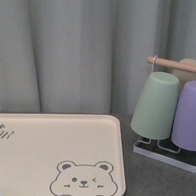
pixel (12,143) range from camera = 639 millimetres.
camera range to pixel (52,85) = 733 millimetres.
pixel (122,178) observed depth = 536 millimetres.
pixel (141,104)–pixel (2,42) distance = 341 millimetres.
